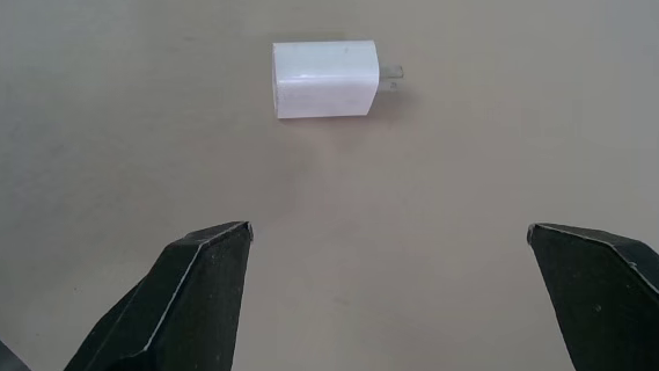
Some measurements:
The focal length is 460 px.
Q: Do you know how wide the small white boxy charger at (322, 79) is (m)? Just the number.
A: 0.034
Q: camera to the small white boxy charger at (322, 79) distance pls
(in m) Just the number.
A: 0.200
